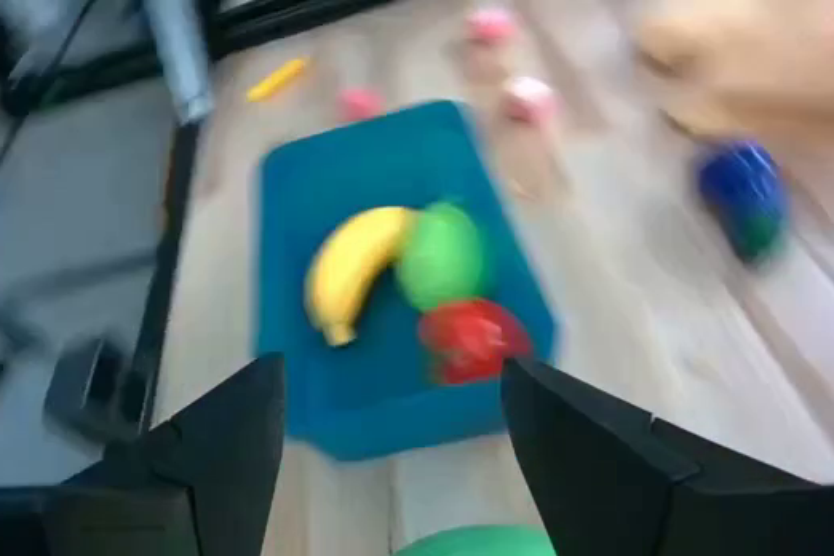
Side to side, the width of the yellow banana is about 3.5 cm.
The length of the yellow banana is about 7.7 cm.
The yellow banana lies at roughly 29.5 cm from the camera.
